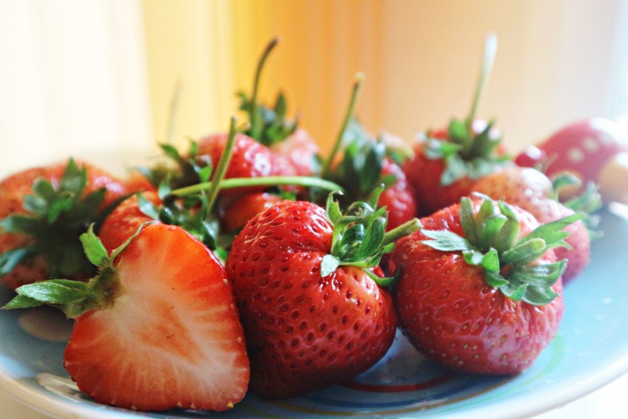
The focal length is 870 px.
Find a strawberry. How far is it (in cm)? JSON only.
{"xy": [152, 324], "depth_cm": 17.1}
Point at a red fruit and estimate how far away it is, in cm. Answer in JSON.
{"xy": [304, 304], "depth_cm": 17.3}
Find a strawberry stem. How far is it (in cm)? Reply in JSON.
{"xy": [260, 182], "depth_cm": 22.6}
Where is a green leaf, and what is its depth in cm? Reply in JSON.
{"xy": [55, 291], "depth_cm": 17.0}
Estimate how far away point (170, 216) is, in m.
0.207
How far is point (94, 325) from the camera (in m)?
0.171
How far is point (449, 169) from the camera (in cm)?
26.2
